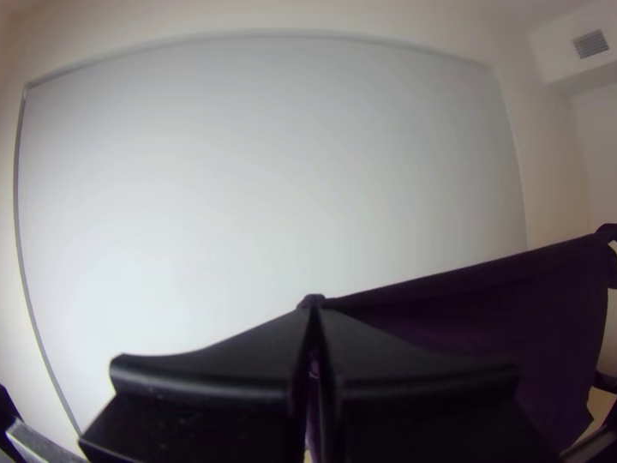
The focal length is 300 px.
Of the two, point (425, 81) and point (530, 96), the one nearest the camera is point (425, 81).
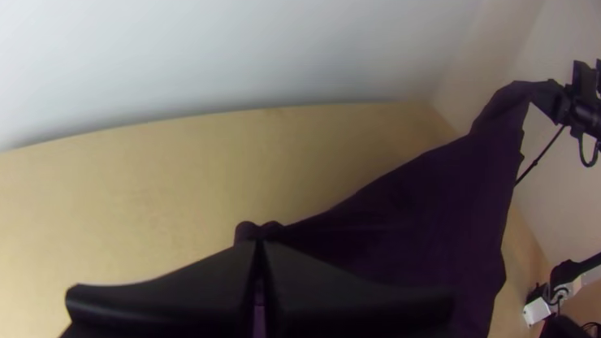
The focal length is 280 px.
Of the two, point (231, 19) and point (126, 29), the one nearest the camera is point (126, 29).
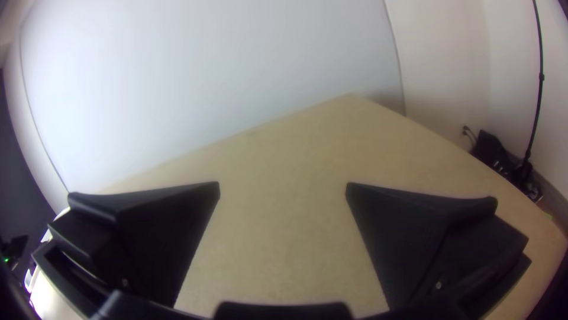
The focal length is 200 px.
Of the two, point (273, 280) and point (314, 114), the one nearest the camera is point (273, 280).
